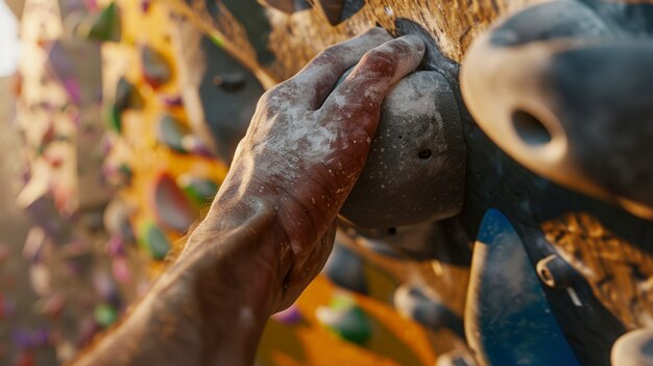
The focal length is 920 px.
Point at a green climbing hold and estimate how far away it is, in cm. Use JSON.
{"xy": [345, 319], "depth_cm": 133.5}
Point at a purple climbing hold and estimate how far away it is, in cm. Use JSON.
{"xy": [171, 204], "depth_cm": 167.6}
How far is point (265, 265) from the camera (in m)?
0.791
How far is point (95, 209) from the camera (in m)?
2.096
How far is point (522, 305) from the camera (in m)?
0.929
